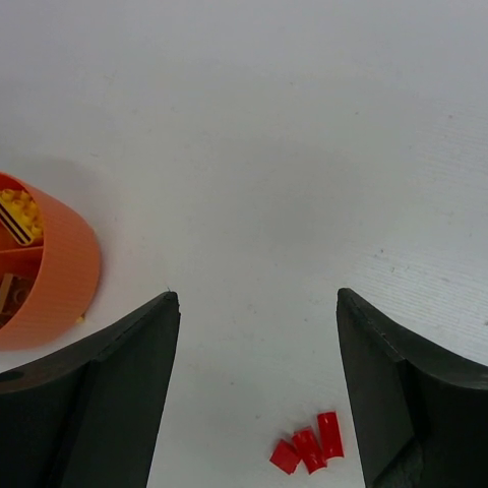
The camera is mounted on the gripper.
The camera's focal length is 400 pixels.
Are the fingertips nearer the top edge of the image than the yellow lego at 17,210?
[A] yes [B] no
B
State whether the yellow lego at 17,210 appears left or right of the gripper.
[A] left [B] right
A
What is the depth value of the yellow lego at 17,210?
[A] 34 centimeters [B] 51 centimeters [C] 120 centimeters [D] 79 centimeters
A
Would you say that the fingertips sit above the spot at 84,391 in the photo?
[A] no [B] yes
B
